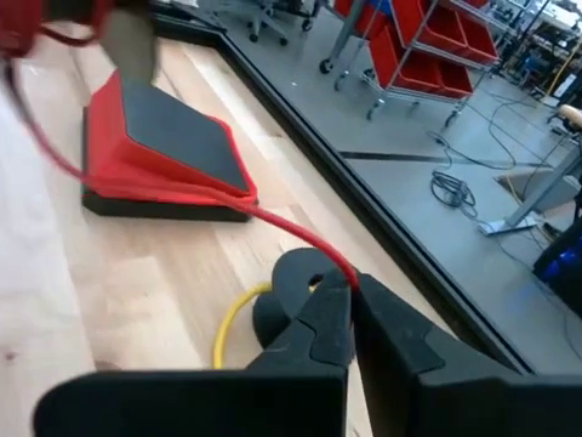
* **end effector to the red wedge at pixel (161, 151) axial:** 140mm.
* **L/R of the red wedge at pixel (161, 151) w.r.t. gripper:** Left.
